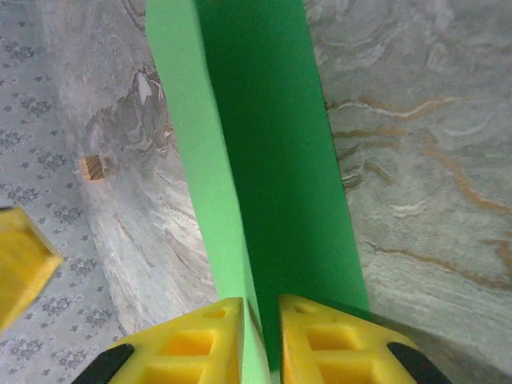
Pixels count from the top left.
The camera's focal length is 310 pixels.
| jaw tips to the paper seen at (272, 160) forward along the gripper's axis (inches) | 0.6 |
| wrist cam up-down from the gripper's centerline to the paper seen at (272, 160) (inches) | up 1.7 |
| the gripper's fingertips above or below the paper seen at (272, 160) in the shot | below |
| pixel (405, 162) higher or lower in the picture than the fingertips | higher |
